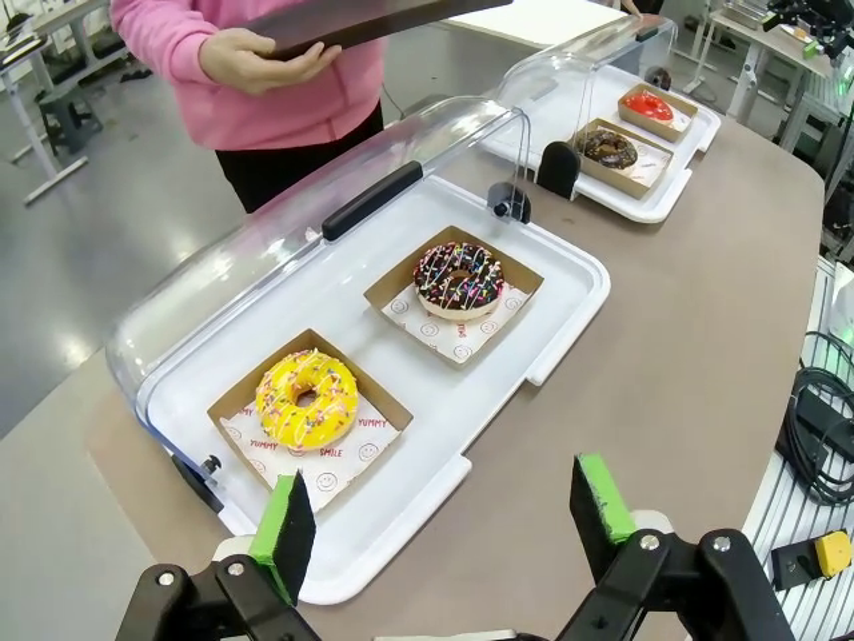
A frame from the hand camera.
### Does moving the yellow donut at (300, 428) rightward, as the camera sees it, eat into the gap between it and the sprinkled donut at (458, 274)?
Yes

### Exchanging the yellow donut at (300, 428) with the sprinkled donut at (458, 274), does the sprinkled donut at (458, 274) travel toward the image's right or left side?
Left

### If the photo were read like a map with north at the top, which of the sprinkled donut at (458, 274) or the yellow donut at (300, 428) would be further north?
The sprinkled donut

